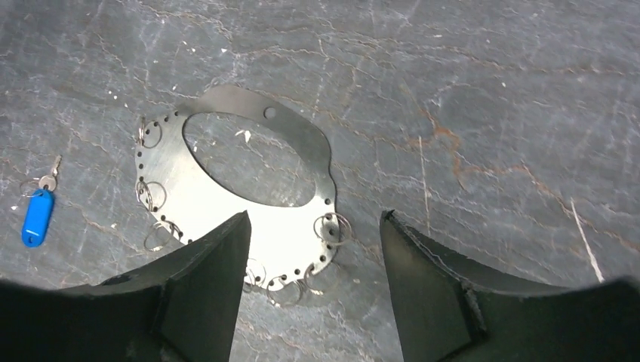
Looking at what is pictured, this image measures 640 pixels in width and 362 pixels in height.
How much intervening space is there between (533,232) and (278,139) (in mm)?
164

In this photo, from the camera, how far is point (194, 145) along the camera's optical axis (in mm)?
239

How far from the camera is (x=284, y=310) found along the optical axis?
21.0cm

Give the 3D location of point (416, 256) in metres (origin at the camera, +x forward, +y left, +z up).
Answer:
(0.094, -0.029, -0.021)

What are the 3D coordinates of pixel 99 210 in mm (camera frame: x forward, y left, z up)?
(254, 172, -22)

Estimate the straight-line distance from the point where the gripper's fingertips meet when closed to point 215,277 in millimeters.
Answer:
60

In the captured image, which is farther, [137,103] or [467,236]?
[137,103]

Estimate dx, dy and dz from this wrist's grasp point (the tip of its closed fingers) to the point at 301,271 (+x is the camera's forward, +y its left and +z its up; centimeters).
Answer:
(6.0, 0.9, -4.0)

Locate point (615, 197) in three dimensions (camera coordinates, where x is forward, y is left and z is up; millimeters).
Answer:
(174, -160, -8)

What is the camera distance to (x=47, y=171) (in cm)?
27.1

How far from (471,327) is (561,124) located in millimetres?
174

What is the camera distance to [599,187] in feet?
0.58

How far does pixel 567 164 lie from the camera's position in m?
0.18

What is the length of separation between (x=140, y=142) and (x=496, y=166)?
25.1cm

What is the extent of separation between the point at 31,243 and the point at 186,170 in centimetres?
15.3

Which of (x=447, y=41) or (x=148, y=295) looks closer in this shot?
(x=148, y=295)

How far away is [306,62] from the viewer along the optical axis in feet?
0.74

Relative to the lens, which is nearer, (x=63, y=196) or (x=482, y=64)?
(x=482, y=64)

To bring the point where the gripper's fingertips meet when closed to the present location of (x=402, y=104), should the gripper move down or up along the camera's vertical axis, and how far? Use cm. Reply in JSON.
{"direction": "up", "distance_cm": 6.6}

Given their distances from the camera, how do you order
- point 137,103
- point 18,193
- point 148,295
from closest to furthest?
point 148,295, point 137,103, point 18,193

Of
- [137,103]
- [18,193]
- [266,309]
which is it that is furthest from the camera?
[18,193]

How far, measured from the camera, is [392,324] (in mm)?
194

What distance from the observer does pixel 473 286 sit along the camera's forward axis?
67 mm

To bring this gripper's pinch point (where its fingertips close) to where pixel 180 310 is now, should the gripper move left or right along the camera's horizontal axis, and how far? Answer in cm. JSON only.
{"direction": "left", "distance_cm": 3.0}

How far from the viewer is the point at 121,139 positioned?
0.26 m

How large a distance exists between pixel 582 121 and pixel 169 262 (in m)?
0.22

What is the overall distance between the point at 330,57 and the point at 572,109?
14.8 cm
